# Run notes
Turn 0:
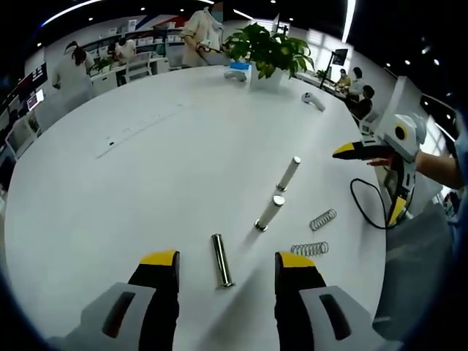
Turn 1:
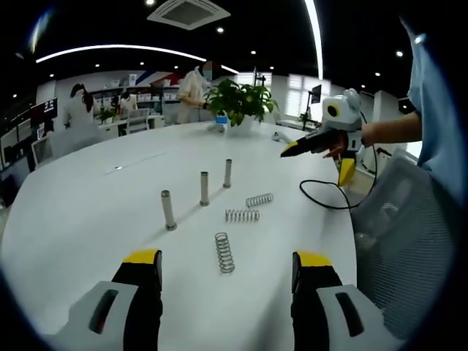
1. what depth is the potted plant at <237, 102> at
71.3 centimetres
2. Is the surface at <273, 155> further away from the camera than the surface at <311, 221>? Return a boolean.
true
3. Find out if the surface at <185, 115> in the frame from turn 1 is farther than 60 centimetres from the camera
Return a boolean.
true
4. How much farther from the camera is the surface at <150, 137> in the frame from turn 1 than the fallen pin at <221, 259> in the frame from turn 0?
60.3 centimetres
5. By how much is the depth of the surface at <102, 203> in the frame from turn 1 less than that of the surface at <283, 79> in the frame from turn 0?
78.4 centimetres
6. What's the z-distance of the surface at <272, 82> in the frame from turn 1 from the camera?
467.6 centimetres
